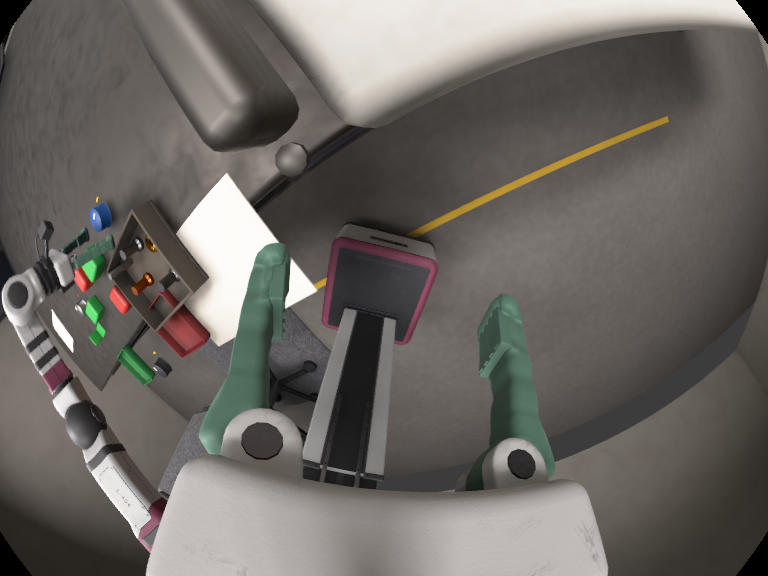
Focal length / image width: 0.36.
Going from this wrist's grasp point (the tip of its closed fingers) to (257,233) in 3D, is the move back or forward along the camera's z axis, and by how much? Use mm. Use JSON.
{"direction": "forward", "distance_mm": 221}

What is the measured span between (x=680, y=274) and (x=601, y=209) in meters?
1.001

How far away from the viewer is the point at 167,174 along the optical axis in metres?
0.309

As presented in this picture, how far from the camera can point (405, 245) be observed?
38.74 inches

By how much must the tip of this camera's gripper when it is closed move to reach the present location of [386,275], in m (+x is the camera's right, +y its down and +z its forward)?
(0.005, -0.047, 0.834)

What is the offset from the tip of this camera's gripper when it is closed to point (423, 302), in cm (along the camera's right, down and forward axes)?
(14.5, 5.2, 89.0)

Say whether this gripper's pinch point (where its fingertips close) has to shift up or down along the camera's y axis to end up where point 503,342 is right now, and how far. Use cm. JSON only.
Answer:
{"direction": "down", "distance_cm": 2.0}

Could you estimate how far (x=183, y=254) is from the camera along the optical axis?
0.367m

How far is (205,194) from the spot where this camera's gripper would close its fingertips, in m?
0.357

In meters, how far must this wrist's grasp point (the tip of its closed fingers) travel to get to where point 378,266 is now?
0.821

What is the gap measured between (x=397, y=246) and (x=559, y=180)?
75.5 cm

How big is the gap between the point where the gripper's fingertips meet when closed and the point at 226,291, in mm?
395

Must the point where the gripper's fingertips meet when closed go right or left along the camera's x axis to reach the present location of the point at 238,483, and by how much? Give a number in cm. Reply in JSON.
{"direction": "left", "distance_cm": 2.6}

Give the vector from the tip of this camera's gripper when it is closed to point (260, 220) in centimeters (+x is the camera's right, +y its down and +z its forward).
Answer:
(-17.5, -9.6, 21.0)

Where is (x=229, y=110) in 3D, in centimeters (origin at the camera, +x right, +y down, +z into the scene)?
(-7.9, -9.1, 10.4)

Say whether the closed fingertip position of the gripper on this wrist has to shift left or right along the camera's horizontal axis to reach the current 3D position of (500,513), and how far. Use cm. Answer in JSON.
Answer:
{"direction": "right", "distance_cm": 1.7}

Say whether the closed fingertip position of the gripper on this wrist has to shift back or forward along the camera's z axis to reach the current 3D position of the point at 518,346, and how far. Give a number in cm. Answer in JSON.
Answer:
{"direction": "back", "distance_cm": 3.0}

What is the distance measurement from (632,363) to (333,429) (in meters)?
2.302

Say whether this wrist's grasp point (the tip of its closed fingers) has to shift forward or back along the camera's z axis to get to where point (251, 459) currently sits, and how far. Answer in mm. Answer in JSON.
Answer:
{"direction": "back", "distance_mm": 92}

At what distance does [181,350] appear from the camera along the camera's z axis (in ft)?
1.683
